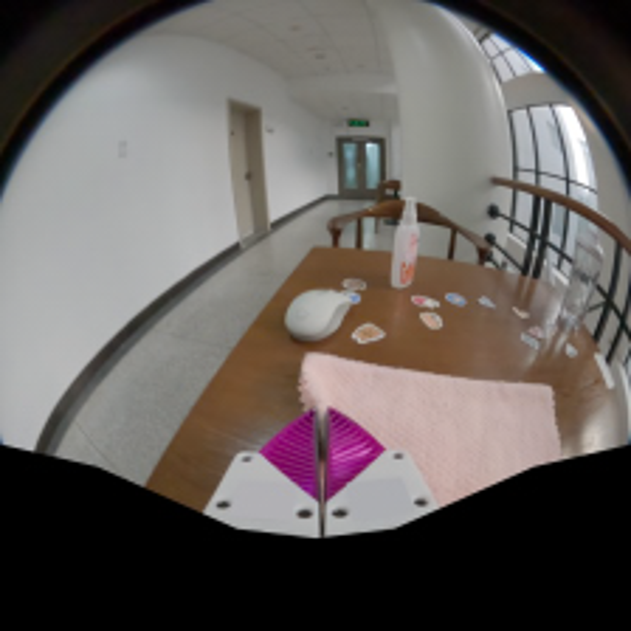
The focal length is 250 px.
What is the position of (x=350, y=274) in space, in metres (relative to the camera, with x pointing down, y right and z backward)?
(-0.075, 0.065, -0.452)

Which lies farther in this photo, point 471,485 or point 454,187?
point 454,187

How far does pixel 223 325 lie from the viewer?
1635mm

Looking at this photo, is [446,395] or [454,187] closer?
[446,395]

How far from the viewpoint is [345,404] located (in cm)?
20.2

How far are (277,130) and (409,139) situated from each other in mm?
3347

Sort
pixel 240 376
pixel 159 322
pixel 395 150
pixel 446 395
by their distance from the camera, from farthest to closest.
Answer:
pixel 395 150
pixel 159 322
pixel 240 376
pixel 446 395

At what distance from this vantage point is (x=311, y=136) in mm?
4960

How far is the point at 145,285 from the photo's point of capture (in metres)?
1.642

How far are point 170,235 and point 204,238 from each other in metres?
0.496

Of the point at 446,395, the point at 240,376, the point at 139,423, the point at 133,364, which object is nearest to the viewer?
the point at 446,395

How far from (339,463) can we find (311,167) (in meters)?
6.271

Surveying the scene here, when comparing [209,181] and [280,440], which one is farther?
[209,181]

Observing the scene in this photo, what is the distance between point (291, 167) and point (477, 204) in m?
4.146

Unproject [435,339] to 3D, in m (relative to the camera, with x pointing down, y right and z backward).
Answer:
(0.031, 0.152, -0.288)

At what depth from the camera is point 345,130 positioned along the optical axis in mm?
5820

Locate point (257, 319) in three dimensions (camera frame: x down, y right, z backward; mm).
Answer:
(7, -82, -342)

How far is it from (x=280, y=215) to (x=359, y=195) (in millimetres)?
3759

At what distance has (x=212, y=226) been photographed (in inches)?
95.30

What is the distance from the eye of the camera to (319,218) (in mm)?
4548

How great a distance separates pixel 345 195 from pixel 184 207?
6.012m

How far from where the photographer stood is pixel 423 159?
1176 millimetres

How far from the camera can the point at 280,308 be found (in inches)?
14.40
